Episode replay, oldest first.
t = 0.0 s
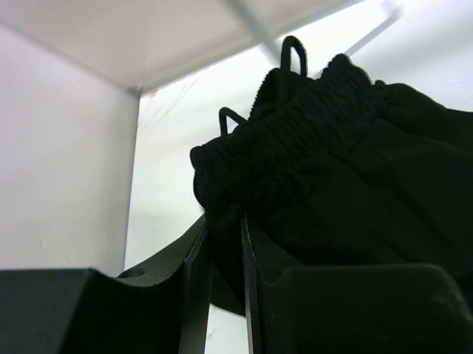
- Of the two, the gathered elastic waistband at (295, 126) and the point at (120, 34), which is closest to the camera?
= gathered elastic waistband at (295, 126)
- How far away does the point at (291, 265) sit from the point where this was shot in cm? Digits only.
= 7.8
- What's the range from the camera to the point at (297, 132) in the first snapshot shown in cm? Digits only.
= 17.0
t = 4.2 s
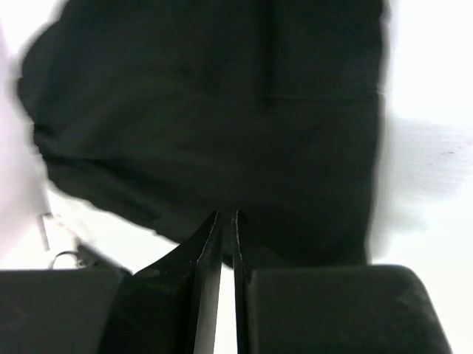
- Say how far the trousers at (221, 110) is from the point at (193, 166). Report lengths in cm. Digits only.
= 6.0
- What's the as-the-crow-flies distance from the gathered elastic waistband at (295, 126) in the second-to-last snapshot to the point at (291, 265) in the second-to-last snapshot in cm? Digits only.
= 10.8
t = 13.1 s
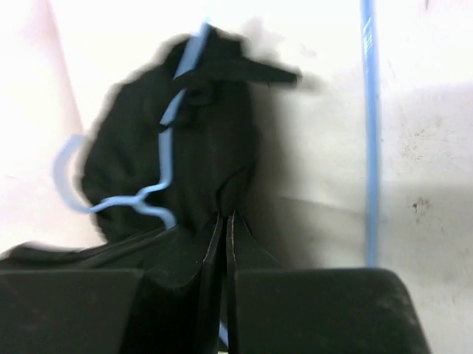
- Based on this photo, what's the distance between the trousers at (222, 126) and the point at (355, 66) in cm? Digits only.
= 7.5
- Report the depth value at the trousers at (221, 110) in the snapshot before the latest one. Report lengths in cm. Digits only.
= 21.8
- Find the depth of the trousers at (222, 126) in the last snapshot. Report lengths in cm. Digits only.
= 16.6
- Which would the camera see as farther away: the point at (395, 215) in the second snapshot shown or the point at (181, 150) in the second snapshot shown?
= point at (181, 150) in the second snapshot shown
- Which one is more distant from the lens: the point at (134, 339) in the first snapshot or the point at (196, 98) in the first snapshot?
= point at (196, 98) in the first snapshot
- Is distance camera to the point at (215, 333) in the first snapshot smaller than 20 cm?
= No
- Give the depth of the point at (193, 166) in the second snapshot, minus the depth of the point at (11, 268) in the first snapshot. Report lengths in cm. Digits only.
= -31.3
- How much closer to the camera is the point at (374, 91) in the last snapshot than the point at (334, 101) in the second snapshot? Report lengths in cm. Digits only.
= 3.4
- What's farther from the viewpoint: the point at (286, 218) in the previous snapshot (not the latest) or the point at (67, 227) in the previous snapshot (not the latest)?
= point at (67, 227) in the previous snapshot (not the latest)
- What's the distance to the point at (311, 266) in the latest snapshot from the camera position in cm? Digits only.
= 19.9
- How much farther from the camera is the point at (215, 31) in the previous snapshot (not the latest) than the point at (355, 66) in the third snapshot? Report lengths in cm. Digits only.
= 5.5
